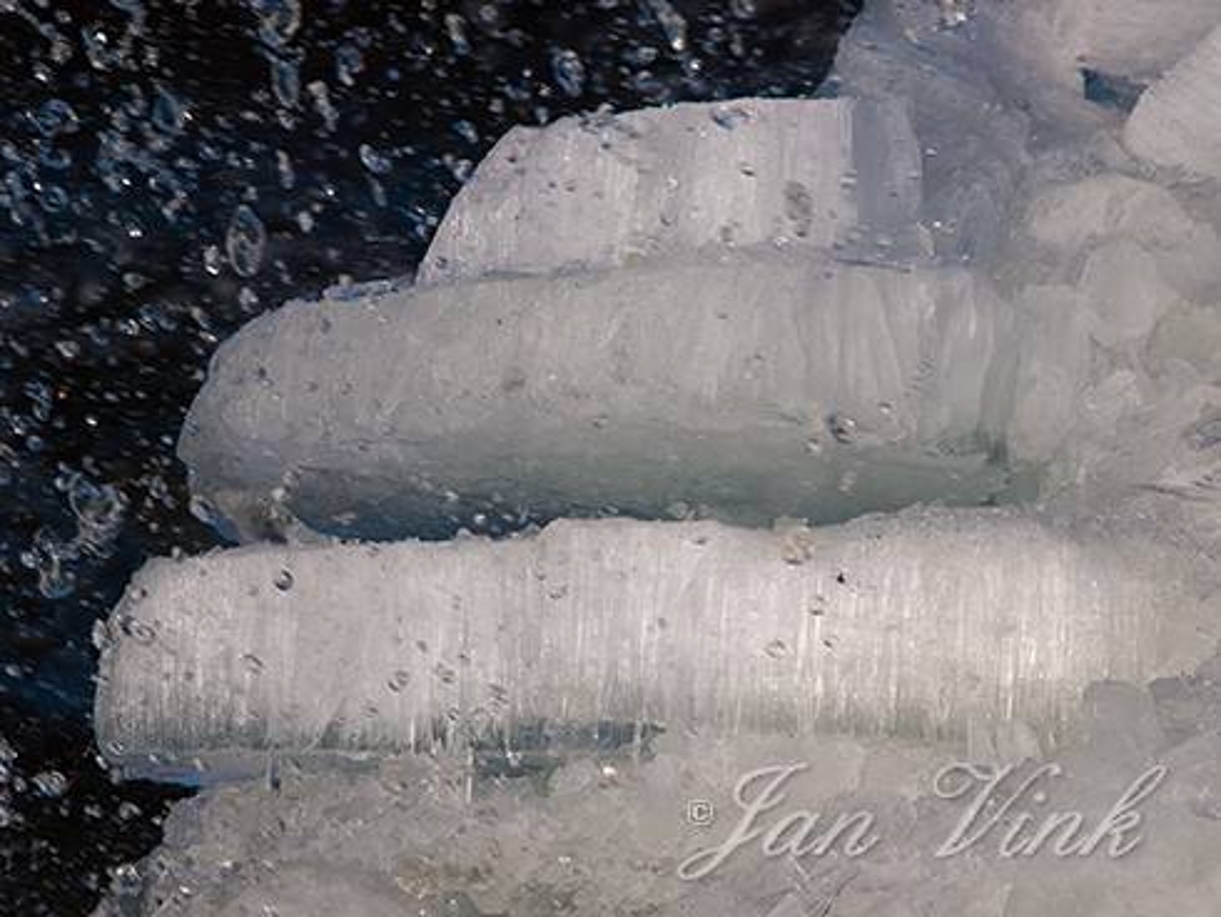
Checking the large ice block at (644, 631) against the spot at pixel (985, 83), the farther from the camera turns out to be the spot at pixel (985, 83).
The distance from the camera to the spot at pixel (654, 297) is 1.91 meters.
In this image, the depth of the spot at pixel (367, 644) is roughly 1.89 meters.
